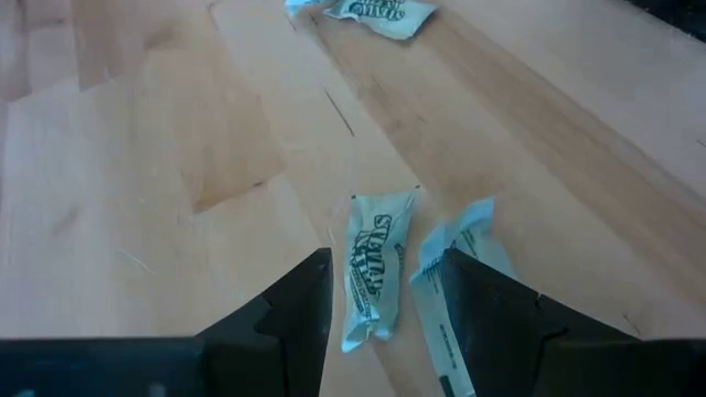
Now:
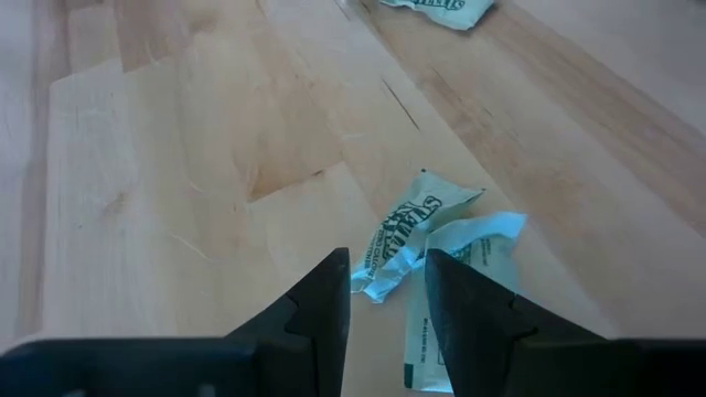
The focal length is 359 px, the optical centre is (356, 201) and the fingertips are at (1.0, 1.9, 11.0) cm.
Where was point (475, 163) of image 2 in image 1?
[406, 168]
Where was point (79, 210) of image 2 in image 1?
[31, 227]
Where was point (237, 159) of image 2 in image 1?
[184, 174]
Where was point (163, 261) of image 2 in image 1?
[109, 275]
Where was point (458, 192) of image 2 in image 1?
[395, 201]
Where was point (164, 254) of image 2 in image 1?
[111, 268]
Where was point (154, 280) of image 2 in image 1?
[100, 294]
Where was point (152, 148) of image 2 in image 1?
[104, 165]
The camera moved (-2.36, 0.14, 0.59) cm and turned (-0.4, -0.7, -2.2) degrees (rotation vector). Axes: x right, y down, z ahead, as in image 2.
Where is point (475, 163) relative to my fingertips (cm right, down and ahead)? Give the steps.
Same point in image 1: (406, 168)
Lens distortion: small
With the camera's turn undone = (406, 168) rotated by (0.4, 0.7, 2.2) degrees = (412, 167)
Shift in x = 412 - 475 = -63 px
Pixels from centre = 412 - 356 = 56 px
Depth = (focal length * move right - pixels from centre * move ahead) / shift = (359 * (-2.36) - 56 * 0.59) / (-63) = (-847.24 - 33.04) / (-63) = -880.28 / (-63) = 14.0 cm
Right of the camera = (x - centre x) * depth / focal length = (475 - 356) * 14.0 / 359 = 4.6 cm
Down from the camera = (y - centre y) * depth / focal length = (163 - 201) * 14.0 / 359 = -1.5 cm
From the fingertips = (right, down, depth) - fingertips = (4.6, -1.5, 14.0) - (1.0, 1.9, 11.0) = (3.6, -3.4, 3.0) cm
Is that point where the fingertips would close? no
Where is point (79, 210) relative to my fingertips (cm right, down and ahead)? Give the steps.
Same point in image 1: (31, 227)
Lens distortion: small
With the camera's turn undone = (31, 227) rotated by (0.4, 0.7, 2.2) degrees = (38, 212)
Shift in x = 38 - 79 = -41 px
Pixels from centre = 38 - 356 = -318 px
Depth = (focal length * move right - pixels from centre * move ahead) / shift = (359 * (-2.36) - (-318) * 0.59) / (-41) = (-847.24 - (-187.62)) / (-41) = -659.62 / (-41) = 16.1 cm
Right of the camera ≈ -12.6 cm
Down from the camera ≈ 0.4 cm
From the fingertips = (right, down, depth) - fingertips = (-12.6, 0.4, 16.1) - (1.0, 1.9, 11.0) = (-13.6, -1.5, 5.1) cm
Is that point where the fingertips would close? no
